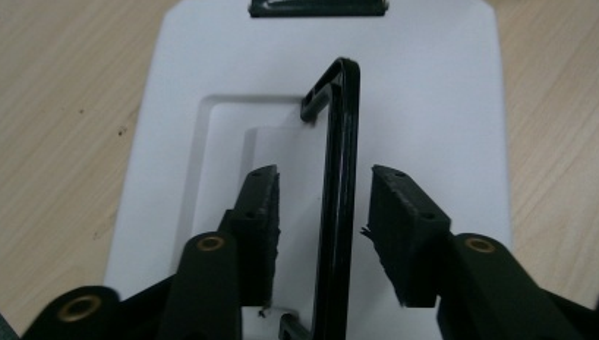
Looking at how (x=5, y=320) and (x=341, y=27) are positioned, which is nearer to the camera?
(x=341, y=27)

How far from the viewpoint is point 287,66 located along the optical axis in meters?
0.15

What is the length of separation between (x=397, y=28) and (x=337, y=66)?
6.1 cm

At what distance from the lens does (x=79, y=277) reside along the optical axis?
0.18 metres

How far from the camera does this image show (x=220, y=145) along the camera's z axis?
156mm

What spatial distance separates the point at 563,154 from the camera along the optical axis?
0.16 meters

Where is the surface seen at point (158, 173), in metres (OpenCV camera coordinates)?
(-0.068, 0.002, 0.154)

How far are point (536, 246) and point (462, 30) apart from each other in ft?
0.35

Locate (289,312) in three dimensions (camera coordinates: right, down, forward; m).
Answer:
(-0.004, 0.060, 0.132)

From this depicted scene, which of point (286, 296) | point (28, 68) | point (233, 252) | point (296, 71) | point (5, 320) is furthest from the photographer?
point (28, 68)

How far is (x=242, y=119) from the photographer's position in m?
0.16

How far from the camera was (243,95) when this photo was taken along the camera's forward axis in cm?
15.6

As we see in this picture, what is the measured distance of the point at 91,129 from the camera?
197 millimetres

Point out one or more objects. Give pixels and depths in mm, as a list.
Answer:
- handle [341,176]: 93 mm

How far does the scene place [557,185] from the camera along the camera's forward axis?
154 mm

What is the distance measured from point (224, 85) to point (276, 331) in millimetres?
116

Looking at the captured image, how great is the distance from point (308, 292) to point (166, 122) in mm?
106

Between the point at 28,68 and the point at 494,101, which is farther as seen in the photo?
the point at 28,68
